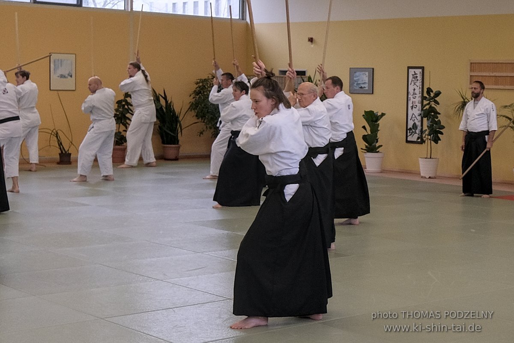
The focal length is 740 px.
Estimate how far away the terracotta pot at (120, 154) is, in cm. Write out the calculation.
Edge pixels: (119, 145), (119, 163)
Real size ~ 33.1 cm
Size in pixels = 163 - 145 = 18 px
Depth = focal length * real size / size in pixels = 740 * 33.1 / 18 = 1360.8 cm
